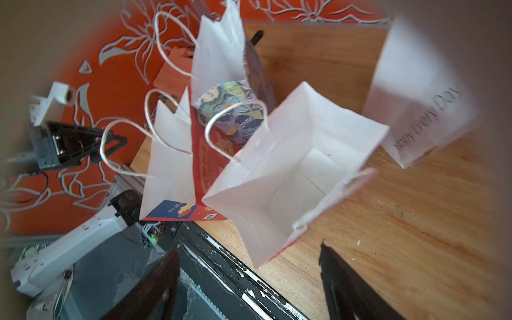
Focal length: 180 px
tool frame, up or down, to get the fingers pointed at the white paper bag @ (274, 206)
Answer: Go down.
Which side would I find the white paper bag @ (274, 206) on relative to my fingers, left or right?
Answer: The answer is right.
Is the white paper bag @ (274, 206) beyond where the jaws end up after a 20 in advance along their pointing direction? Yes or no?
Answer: no
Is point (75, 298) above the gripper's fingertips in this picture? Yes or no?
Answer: No.
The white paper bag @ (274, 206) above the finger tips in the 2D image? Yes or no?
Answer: Yes.
